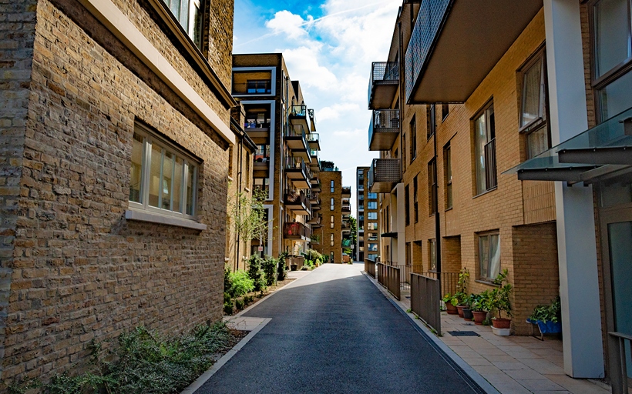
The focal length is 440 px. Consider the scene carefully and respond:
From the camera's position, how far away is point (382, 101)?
25.6 m

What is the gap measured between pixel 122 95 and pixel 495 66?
792 centimetres

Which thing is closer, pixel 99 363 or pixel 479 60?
pixel 99 363

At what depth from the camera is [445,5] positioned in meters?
7.80

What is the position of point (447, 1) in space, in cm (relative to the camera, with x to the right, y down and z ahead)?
(230, -343, 766)

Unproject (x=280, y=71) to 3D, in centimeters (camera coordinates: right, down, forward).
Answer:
(-278, -973, 3400)

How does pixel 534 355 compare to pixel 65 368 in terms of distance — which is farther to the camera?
pixel 534 355

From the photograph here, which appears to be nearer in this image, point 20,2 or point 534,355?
point 20,2

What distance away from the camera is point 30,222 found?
374cm

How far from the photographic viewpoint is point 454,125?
42.5 ft

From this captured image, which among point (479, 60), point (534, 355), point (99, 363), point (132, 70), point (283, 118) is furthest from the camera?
point (283, 118)

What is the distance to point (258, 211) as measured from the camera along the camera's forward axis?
23438mm

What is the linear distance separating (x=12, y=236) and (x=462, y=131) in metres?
11.0

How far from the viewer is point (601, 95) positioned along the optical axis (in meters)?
6.00

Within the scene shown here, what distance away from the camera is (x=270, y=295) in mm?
16078

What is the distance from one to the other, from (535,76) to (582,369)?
523 centimetres

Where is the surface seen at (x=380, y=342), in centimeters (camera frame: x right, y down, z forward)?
(119, 269, 808)

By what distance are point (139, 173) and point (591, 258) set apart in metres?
6.15

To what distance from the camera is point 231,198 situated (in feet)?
61.0

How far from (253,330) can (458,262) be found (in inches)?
296

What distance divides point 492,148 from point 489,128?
1.77 feet

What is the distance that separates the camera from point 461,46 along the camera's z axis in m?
8.83

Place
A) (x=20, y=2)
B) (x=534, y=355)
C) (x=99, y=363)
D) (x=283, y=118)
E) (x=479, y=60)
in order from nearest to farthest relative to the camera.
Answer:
(x=20, y=2) < (x=99, y=363) < (x=534, y=355) < (x=479, y=60) < (x=283, y=118)
